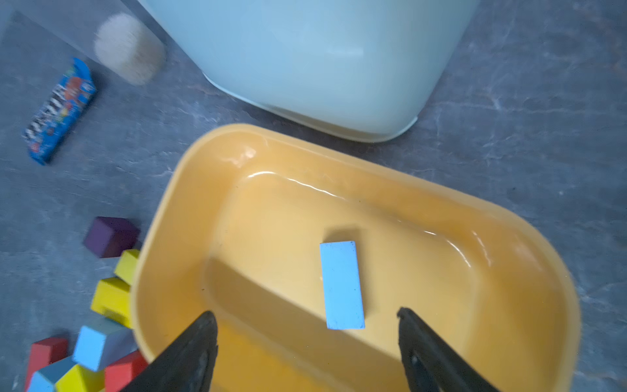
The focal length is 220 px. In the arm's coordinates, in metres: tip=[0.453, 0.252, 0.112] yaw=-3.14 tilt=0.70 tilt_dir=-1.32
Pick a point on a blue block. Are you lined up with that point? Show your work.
Blue block: pixel (338, 253)
Going straight down, the gripper lands at: (328, 286)
Gap right in the image ≈ 0.008 m
Gap up in the image ≈ 0.024 m
Image right, in the arm's axes = (cos(yaw), sin(yaw)) = (cos(-3.14), sin(-3.14)) = (-1.000, -0.002)
Image up, in the arm's axes = (-sin(yaw), cos(yaw)) = (0.002, -1.000)
Move = gap right × image right + gap up × image up = 0.008 × (-1.000, -0.002) + 0.024 × (0.002, -1.000) = (-0.008, -0.024) m
New position = tip + move = (0.453, 0.252) + (-0.008, -0.024) = (0.445, 0.228) m
Length of the move = √((-0.008)² + (-0.024)²) = 0.025 m
Lined up (within 0.02 m)? 0.025 ≥ 0.02, so no
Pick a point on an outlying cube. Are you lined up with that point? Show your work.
Outlying cube: pixel (112, 236)
Going straight down, the gripper lands at: (328, 286)
Gap right in the image ≈ -0.210 m
Gap up in the image ≈ 0.036 m
Image right, in the arm's axes = (cos(yaw), sin(yaw)) = (cos(-3.14), sin(-3.14)) = (-1.000, -0.002)
Image up, in the arm's axes = (-sin(yaw), cos(yaw)) = (0.002, -1.000)
Move = gap right × image right + gap up × image up = -0.210 × (-1.000, -0.002) + 0.036 × (0.002, -1.000) = (0.210, -0.036) m
New position = tip + move = (0.453, 0.252) + (0.210, -0.036) = (0.663, 0.216) m
Length of the move = √(0.210² + (-0.036)²) = 0.213 m
Lined up (within 0.02 m)? 0.213 ≥ 0.02, so no
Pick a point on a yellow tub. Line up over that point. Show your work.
Yellow tub: pixel (264, 195)
Going straight down, the gripper lands at: (328, 286)
Gap right in the image ≈ -0.061 m
Gap up in the image ≈ 0.073 m
Image right, in the arm's axes = (cos(yaw), sin(yaw)) = (cos(-3.14), sin(-3.14)) = (-1.000, -0.002)
Image up, in the arm's axes = (-sin(yaw), cos(yaw)) = (0.002, -1.000)
Move = gap right × image right + gap up × image up = -0.061 × (-1.000, -0.002) + 0.073 × (0.002, -1.000) = (0.061, -0.073) m
New position = tip + move = (0.453, 0.252) + (0.061, -0.073) = (0.514, 0.179) m
Length of the move = √(0.061² + (-0.073)²) = 0.095 m
Lined up already (within 0.02 m)? 0.095 ≥ 0.02, so no
